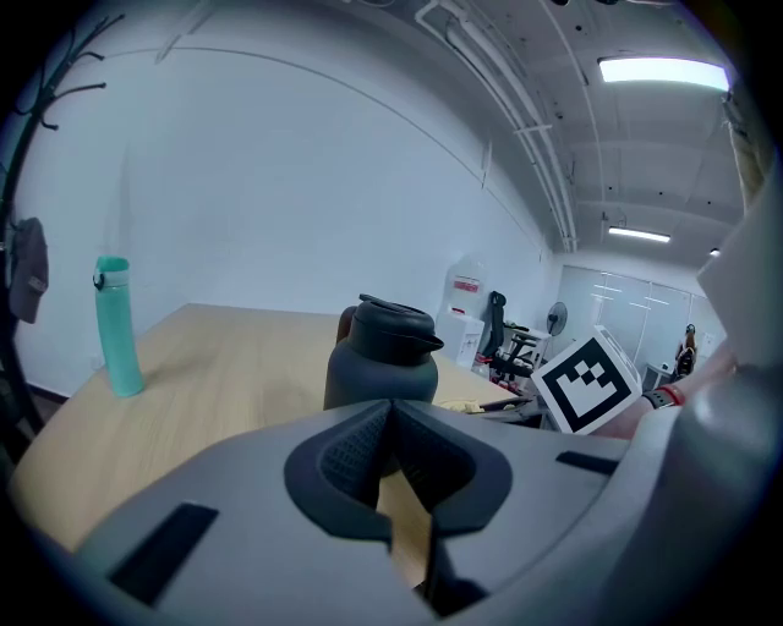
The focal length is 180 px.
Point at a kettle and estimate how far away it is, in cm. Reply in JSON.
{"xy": [382, 357], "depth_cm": 18.6}
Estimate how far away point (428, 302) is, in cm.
152.0
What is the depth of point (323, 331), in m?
0.736
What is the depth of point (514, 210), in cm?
207.2
